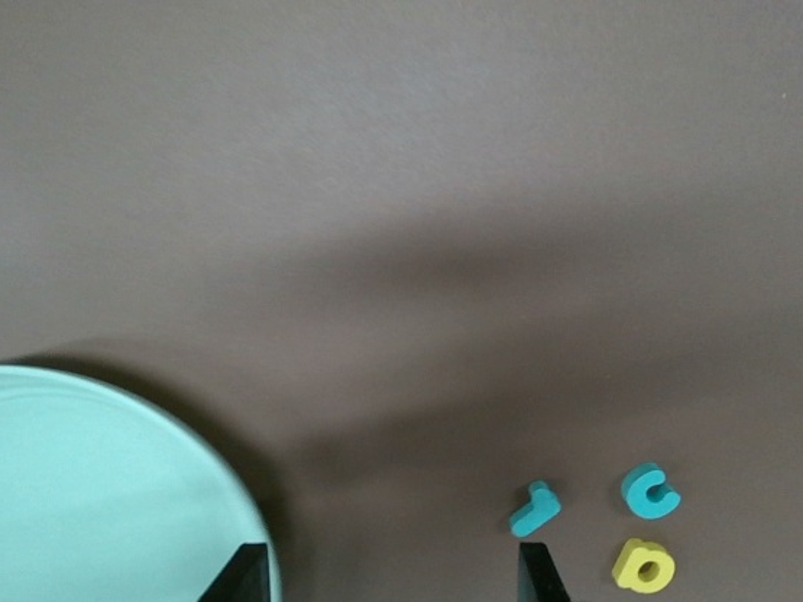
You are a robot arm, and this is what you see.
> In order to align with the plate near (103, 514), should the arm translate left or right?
left
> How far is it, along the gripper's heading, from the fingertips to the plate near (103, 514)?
85 mm
